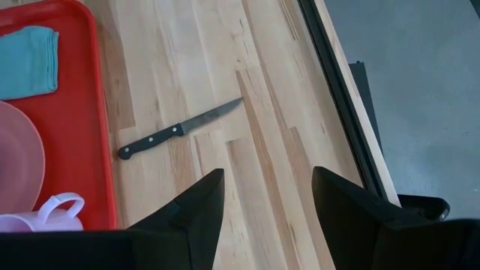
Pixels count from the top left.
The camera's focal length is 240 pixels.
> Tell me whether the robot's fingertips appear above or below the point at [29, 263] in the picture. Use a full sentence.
In the picture, the robot's fingertips are above the point at [29, 263].
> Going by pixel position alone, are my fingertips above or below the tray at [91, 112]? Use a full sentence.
In the image, the fingertips are below the tray at [91, 112].
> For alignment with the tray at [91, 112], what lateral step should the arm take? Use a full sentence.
Lining my fingers up with the tray at [91, 112] takes a sideways move of 26.2 cm left.
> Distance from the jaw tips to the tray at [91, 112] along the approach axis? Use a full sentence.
In the pointing direction, the distance still to close between the jaws and the tray at [91, 112] is 28.6 cm.
